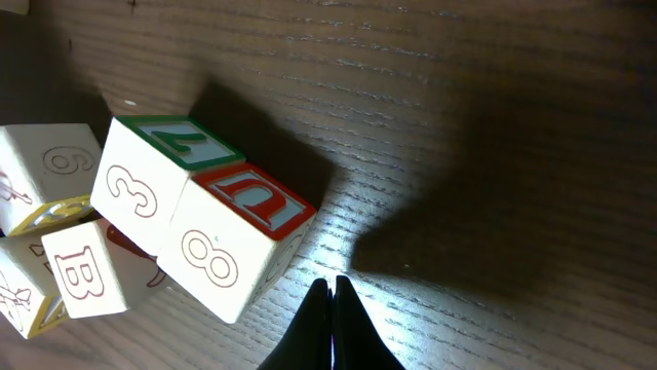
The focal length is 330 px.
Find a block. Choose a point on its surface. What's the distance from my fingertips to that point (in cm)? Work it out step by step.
Where the fingertips would meet: pixel (324, 306), depth: about 9.5 cm
Block: pixel (242, 219), depth: about 8.2 cm
Ahead = object depth - fingertip depth = 8.2 - 9.5 = -1.3 cm
Right of the fingertips: about -2.0 cm
Down from the fingertips: about -2.6 cm
Straight-line distance = sqrt(ahead^2 + right^2 + down^2) = sqrt((-1.3)^2 + (-2.0)^2 + (-2.6)^2) = 3.5 cm
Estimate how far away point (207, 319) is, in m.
0.134
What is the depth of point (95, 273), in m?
0.106
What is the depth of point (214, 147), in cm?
10.5
